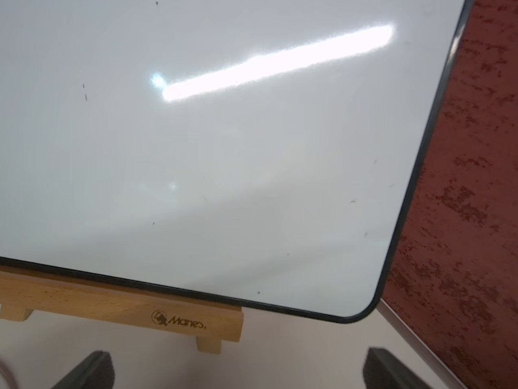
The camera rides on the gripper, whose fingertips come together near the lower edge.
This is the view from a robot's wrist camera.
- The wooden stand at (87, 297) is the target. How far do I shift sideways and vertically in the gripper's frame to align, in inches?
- 3.8 inches to the left and 1.5 inches down
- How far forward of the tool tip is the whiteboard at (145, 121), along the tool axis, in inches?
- 4.4 inches
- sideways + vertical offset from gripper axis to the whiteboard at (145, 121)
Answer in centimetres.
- 5.7 centimetres to the left and 6.0 centimetres up
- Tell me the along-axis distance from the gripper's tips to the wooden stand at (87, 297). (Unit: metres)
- 0.072 metres
